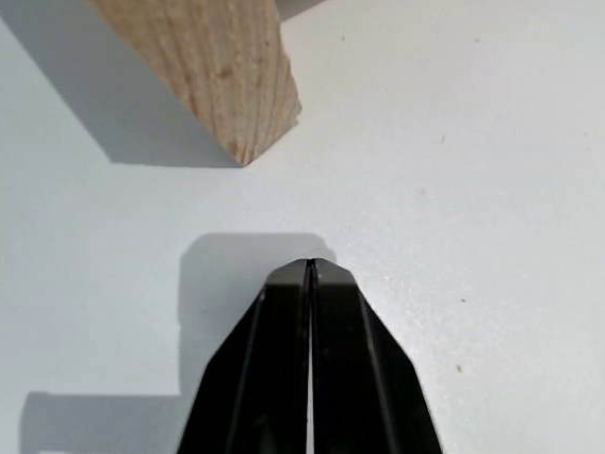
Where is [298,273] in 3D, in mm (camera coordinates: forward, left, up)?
(94, 1, -14)

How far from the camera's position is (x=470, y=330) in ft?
0.336

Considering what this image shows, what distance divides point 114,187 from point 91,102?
3.3cm

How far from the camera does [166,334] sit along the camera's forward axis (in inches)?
3.93

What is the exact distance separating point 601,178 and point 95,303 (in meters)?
0.179

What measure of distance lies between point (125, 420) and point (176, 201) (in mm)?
68

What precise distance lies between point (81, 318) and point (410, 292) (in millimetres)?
105

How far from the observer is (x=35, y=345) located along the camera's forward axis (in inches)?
3.87

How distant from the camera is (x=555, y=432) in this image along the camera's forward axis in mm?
94

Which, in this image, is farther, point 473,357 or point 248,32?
point 473,357

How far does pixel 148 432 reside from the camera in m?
0.092

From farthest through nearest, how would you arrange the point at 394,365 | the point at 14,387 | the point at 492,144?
the point at 492,144, the point at 14,387, the point at 394,365

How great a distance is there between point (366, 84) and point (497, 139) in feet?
0.171

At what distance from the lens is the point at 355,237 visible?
11.0cm

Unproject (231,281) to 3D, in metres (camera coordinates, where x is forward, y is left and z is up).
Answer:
(0.105, 0.023, -0.018)

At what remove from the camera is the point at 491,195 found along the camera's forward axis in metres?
0.114

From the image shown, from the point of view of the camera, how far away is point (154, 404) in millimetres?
94

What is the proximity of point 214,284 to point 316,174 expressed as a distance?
0.051m

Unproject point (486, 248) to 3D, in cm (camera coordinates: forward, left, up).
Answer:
(10.9, -6.3, -0.8)

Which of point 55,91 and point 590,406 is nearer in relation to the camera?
point 590,406

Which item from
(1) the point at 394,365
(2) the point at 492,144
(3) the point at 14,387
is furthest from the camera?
(2) the point at 492,144

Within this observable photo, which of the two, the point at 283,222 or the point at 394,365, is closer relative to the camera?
the point at 394,365

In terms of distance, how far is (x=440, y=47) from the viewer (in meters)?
0.127
